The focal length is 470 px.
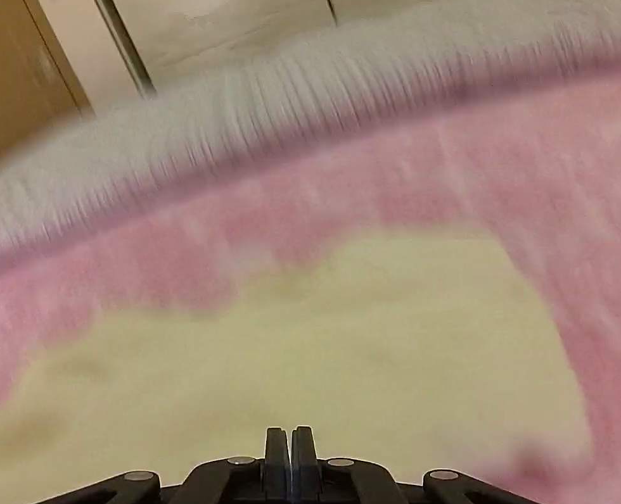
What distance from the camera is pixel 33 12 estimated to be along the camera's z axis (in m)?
1.701

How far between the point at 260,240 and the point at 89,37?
1861mm

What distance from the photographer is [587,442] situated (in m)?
0.227

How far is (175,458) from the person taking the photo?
30.1cm

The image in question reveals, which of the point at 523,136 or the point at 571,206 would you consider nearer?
the point at 571,206

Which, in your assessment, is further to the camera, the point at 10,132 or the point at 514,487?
the point at 10,132

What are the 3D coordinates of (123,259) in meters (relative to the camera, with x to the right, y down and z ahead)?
(-0.250, 0.004, 0.602)

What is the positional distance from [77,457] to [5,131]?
7.452 ft

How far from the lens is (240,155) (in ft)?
2.498

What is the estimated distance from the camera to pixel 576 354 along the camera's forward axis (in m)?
0.283

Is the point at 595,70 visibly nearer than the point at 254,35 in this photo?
Yes

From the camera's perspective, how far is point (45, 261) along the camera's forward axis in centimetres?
70.6

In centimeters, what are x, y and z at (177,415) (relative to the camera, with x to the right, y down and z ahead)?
(-10.3, 12.4, 34.0)

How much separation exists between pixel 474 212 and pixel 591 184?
0.141 meters

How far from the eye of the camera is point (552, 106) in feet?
2.022

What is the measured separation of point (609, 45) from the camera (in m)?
0.711

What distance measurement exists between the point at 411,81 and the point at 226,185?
350 mm
